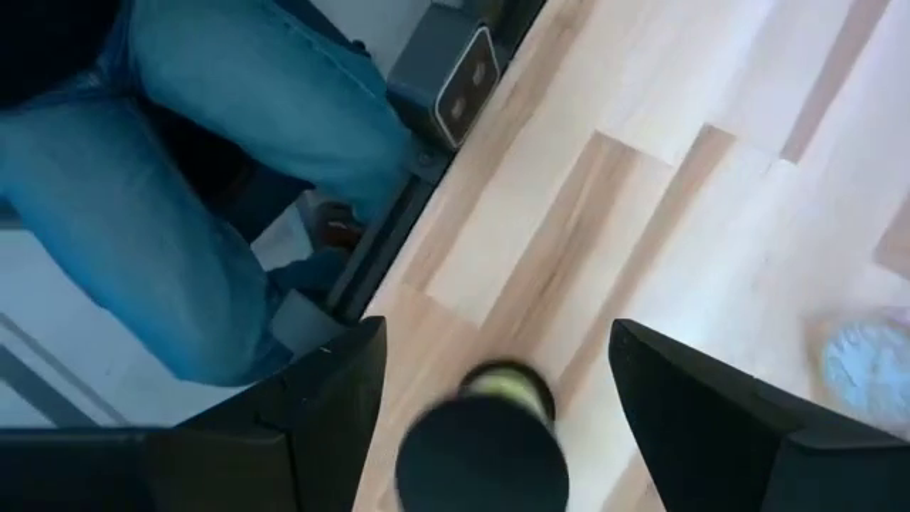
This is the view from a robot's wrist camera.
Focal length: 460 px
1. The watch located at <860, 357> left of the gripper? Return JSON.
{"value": false}
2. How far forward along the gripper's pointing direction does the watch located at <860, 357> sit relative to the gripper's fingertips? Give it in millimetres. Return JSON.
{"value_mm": 61}
